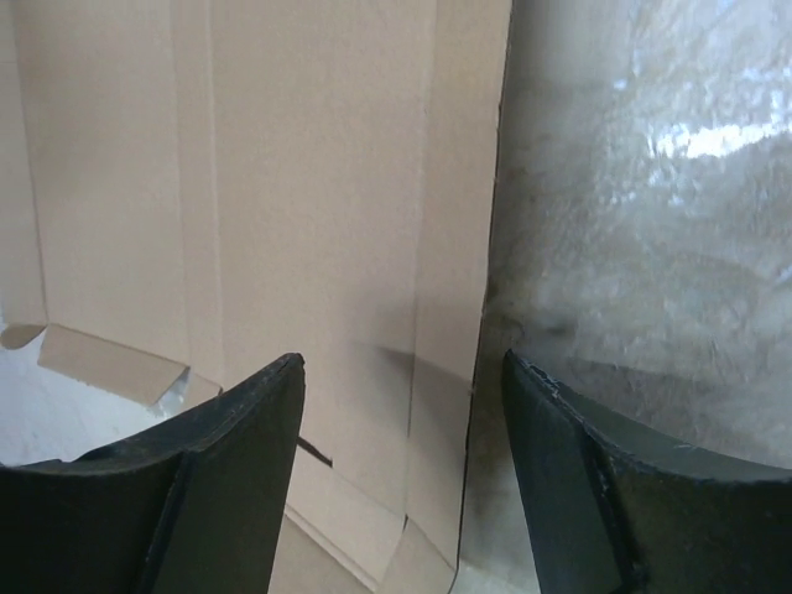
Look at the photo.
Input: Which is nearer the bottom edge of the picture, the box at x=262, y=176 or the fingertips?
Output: the fingertips
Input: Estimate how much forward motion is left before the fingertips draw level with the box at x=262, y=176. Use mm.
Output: 91 millimetres
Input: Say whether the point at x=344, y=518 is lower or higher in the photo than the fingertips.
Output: lower
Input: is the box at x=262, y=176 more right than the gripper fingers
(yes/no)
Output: no
